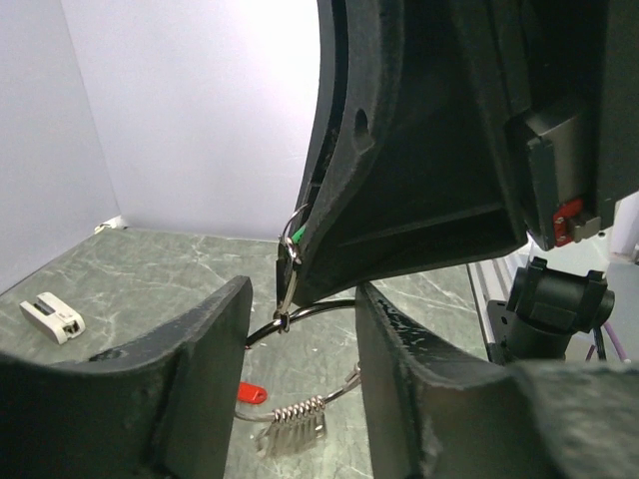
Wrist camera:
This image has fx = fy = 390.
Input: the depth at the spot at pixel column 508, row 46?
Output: 6.7 centimetres
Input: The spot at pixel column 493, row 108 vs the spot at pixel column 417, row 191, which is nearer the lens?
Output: The spot at pixel column 493, row 108
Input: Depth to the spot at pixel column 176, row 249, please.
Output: 71.2 centimetres
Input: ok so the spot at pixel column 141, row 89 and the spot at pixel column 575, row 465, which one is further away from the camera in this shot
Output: The spot at pixel column 141, row 89
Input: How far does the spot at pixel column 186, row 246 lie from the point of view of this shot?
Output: 71.9 centimetres
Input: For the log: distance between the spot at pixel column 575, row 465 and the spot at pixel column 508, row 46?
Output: 6.5 centimetres
